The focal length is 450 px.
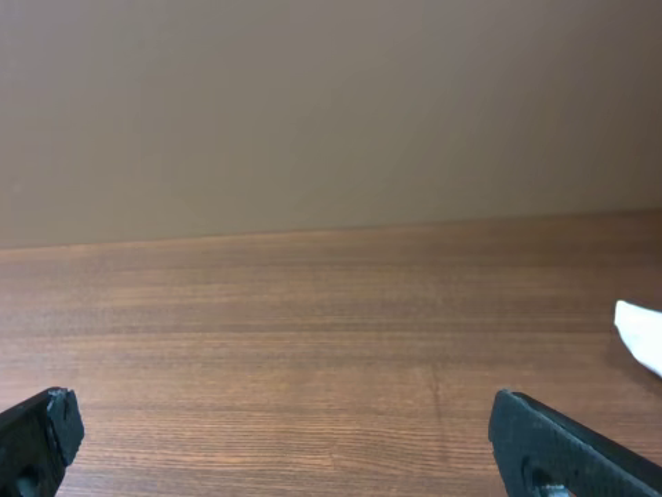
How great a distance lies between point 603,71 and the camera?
542 mm

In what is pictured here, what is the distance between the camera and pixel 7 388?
369mm

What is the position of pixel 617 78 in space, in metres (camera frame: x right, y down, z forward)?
(0.327, -0.196, 0.545)

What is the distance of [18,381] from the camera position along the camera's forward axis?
14.87 inches

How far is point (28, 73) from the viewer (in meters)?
0.524

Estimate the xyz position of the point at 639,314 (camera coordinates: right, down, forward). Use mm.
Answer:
(265, 57, 413)

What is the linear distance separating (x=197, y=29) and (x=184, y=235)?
0.901 ft

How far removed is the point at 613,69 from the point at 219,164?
0.480 meters

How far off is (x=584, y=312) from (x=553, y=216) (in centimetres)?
22.7

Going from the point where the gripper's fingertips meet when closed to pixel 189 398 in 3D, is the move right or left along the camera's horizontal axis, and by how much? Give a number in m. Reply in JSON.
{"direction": "left", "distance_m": 0.105}

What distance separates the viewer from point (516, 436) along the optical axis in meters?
0.090

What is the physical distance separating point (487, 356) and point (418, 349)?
0.182 ft

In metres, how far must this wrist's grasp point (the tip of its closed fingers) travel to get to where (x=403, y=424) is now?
0.256

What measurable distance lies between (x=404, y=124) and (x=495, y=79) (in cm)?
11.3

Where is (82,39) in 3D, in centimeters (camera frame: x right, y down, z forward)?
(-30.0, -25.2, 50.7)

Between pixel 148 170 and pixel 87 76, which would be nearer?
pixel 87 76

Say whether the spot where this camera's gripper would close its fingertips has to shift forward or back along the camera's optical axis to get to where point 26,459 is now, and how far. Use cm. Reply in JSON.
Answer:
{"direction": "back", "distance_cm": 2.2}

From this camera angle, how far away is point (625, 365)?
14.68 inches

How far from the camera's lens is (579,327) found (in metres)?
0.415

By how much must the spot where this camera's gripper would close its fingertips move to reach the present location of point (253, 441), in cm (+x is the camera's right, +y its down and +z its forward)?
(-4.6, 10.3, 22.1)

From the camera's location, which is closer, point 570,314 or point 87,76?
point 570,314

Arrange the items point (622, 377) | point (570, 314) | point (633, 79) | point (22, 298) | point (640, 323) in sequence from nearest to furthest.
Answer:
point (622, 377), point (640, 323), point (570, 314), point (22, 298), point (633, 79)

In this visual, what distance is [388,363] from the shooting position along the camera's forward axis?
38.2 cm

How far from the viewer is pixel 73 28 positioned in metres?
0.501

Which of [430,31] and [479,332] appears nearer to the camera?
[479,332]

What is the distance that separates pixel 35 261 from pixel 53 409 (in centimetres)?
63.5

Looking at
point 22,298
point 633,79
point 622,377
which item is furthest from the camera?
point 633,79
